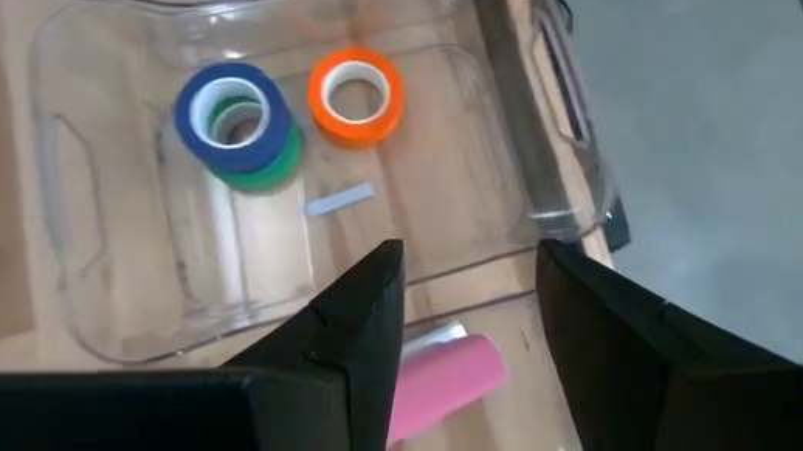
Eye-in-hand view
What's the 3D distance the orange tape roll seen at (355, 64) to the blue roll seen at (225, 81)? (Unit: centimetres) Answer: 8.2
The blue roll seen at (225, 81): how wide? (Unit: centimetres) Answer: 6.0
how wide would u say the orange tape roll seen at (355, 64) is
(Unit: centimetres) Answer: 6.0
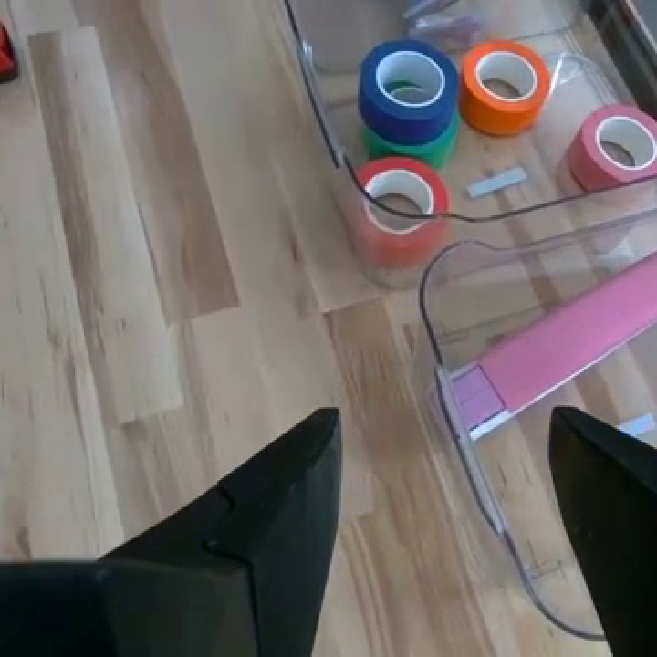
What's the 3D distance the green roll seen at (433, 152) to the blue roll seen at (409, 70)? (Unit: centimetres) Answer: 5.2
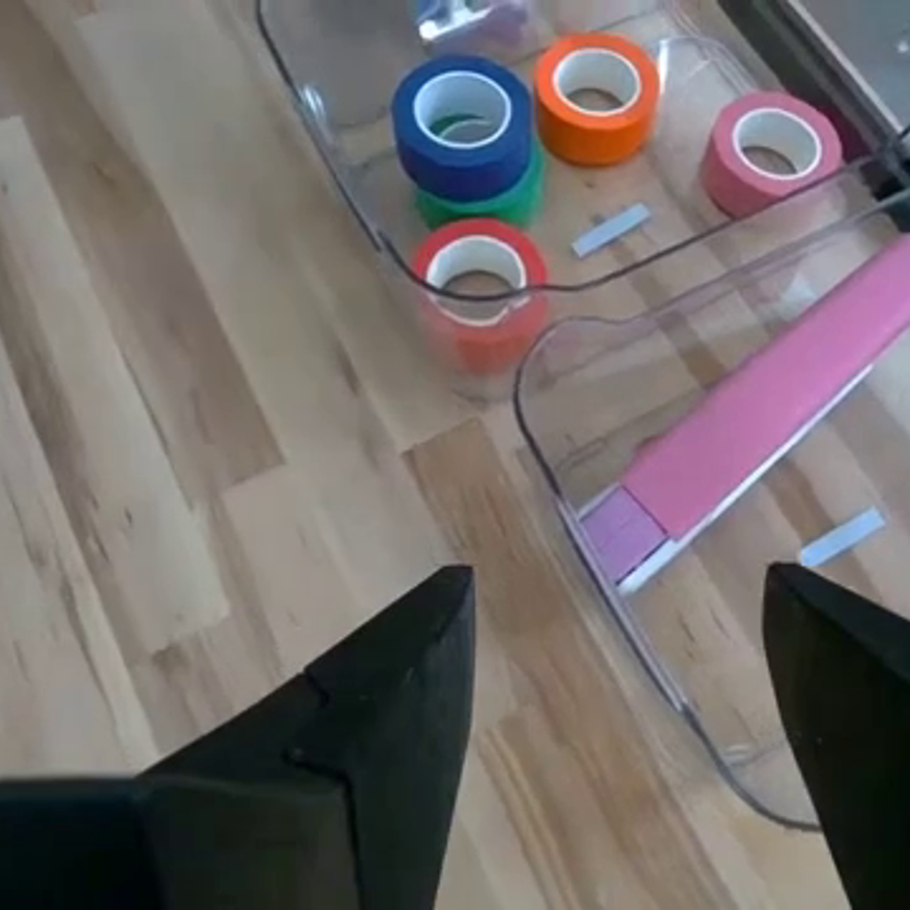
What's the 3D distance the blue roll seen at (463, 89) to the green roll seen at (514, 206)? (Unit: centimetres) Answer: 5.4
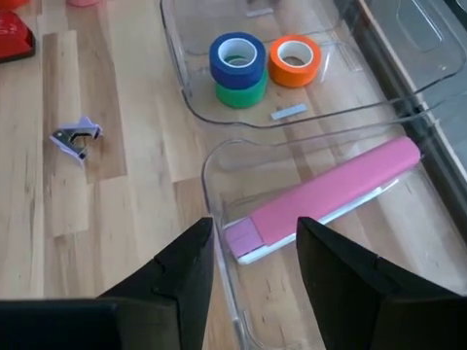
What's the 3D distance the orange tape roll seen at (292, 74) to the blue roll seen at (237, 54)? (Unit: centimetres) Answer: 6.7
